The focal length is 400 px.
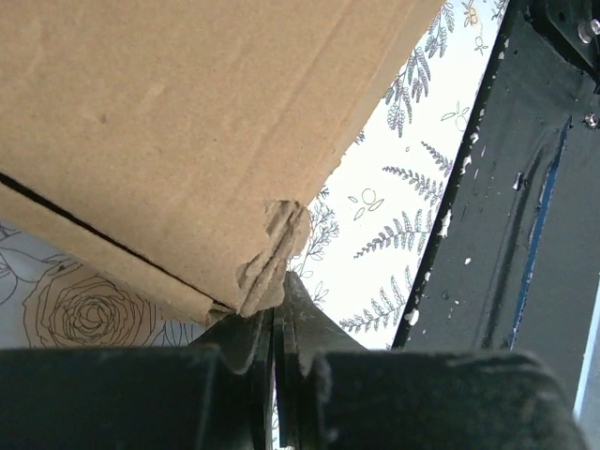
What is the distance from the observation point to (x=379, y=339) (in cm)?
17.3

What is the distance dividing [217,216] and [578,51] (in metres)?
0.272

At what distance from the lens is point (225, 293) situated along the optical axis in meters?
0.085

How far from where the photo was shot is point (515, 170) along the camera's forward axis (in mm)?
223

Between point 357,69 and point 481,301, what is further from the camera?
point 481,301

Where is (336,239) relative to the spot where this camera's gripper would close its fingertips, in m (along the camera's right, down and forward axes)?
(0.023, -0.014, 0.019)

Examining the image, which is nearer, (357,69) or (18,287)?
(357,69)

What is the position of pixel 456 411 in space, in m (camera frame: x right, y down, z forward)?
(0.012, 0.014, 0.030)

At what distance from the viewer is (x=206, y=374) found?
3.3 cm

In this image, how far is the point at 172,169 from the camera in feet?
0.257

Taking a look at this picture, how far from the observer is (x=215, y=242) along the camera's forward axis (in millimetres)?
81

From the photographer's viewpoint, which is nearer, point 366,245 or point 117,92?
point 117,92

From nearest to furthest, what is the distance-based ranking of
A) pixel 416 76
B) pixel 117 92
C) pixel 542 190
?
pixel 117 92
pixel 416 76
pixel 542 190

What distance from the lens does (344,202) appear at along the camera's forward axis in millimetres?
172

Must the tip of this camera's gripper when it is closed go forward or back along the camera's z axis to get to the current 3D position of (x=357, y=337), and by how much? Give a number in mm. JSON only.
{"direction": "forward", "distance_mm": 19}

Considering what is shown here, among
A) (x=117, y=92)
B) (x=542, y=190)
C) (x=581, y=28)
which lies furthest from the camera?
(x=581, y=28)

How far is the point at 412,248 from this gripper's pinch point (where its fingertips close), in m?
0.070

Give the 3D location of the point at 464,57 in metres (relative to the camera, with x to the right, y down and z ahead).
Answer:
(0.087, -0.089, 0.217)

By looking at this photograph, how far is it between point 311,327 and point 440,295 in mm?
119

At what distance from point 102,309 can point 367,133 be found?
0.128 metres

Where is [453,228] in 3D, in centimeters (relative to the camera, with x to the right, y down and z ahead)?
(7.4, 0.2, 19.8)

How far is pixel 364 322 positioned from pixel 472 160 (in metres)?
0.104

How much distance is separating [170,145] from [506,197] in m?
0.194

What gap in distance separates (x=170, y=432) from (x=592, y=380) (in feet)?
0.909

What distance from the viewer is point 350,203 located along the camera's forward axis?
0.174m

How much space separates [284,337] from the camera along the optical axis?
0.084m

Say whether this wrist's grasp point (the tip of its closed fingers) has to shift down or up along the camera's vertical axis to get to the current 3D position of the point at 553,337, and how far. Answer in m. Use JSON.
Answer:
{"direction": "down", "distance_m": 0.040}
